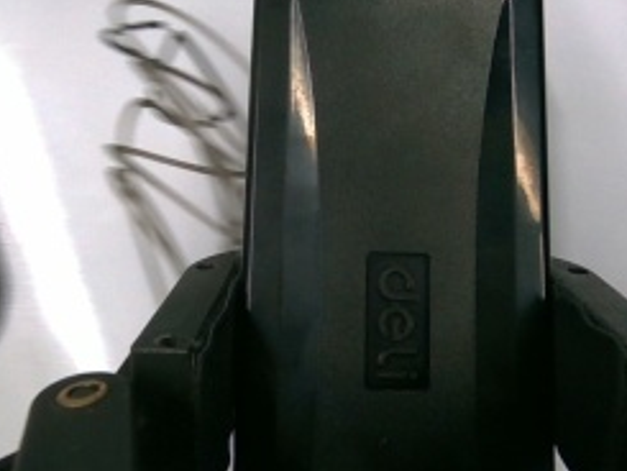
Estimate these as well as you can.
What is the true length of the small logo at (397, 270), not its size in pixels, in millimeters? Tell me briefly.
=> Roughly 18 millimetres.
